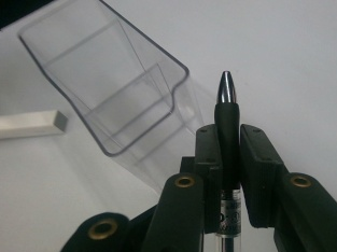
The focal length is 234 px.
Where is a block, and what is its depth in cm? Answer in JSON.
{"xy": [21, 125], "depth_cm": 23.0}
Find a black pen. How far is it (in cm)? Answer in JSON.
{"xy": [227, 115], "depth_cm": 10.5}
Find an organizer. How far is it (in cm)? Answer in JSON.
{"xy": [109, 81], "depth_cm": 25.4}
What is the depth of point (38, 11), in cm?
36.6
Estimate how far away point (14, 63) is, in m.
0.308
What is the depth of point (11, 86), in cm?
28.7
